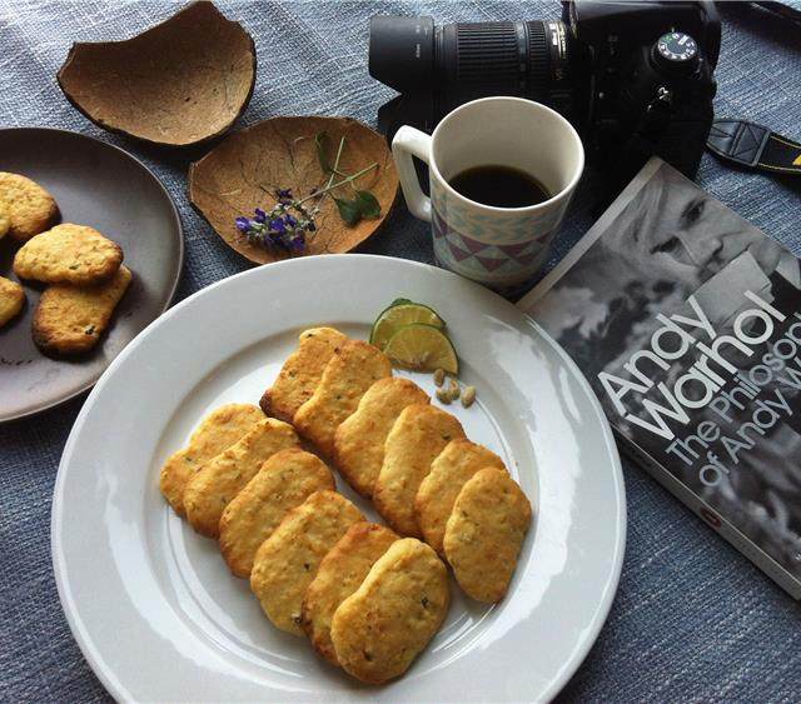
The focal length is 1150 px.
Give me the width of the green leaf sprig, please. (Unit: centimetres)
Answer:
3.6 cm.
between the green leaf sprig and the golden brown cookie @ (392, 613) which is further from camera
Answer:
The green leaf sprig.
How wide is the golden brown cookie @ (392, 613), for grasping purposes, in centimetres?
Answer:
4.0 cm.
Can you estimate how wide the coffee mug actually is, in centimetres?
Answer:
8.8 cm.
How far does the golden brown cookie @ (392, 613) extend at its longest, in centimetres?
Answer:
6.7 cm.
